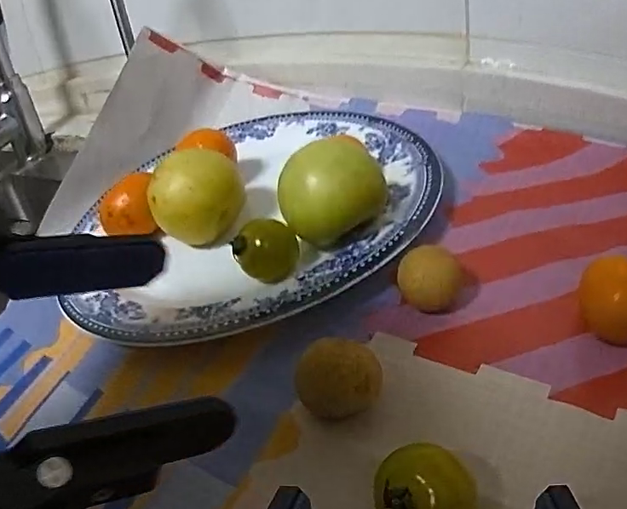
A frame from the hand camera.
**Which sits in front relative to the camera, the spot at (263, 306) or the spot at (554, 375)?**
spot at (554, 375)

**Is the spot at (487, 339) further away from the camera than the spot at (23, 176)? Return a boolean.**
False

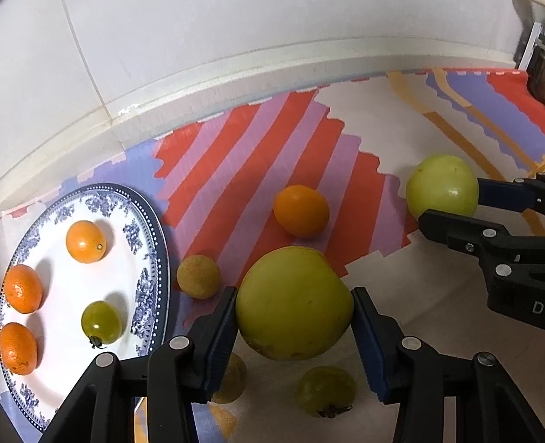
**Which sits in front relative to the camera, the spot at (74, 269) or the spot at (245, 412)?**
spot at (245, 412)

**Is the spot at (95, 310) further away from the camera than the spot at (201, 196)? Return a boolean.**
False

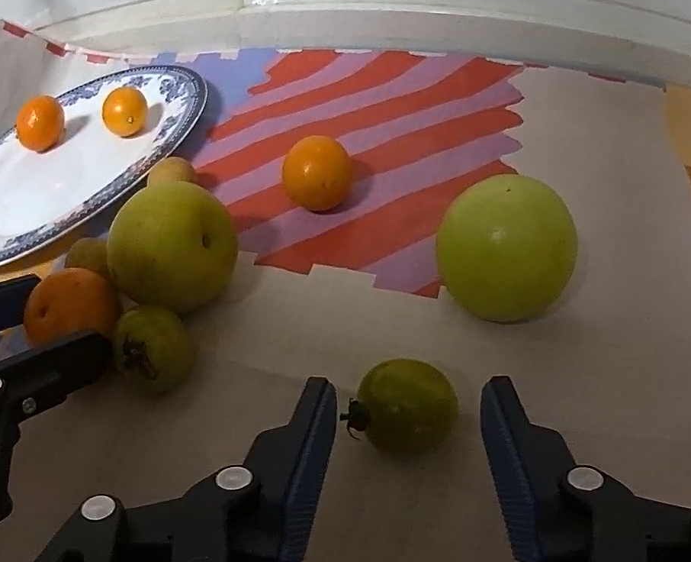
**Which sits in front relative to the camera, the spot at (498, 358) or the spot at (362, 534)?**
spot at (362, 534)

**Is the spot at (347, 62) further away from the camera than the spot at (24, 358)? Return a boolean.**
True

